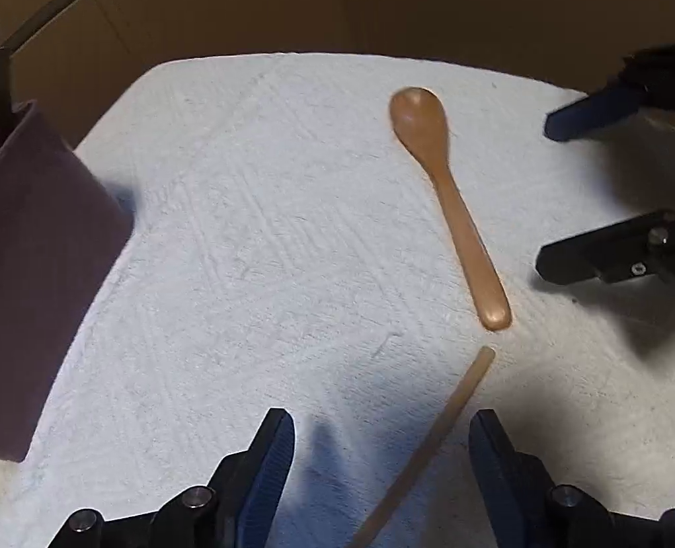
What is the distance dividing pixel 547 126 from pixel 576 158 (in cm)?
2.4

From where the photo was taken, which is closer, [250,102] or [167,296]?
[167,296]

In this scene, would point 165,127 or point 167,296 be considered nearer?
point 167,296

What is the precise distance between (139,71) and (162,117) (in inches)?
17.06

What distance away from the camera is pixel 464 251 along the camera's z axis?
0.535 ft

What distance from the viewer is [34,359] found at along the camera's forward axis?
7.05 inches

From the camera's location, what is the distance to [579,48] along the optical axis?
48.5cm

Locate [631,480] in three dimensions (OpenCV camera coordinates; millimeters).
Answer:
(104, 72, 103)

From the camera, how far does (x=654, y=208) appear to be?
0.151 meters

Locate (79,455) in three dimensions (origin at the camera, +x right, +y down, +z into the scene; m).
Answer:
(-0.138, 0.089, 0.166)

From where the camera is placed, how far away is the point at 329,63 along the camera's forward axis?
262mm

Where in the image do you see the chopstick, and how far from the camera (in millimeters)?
[404, 490], 126 millimeters

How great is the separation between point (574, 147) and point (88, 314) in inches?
11.20

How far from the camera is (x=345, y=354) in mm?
157

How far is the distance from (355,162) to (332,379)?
112mm

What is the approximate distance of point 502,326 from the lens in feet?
0.475

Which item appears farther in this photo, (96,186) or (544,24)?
(544,24)

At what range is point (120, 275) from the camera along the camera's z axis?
0.700ft
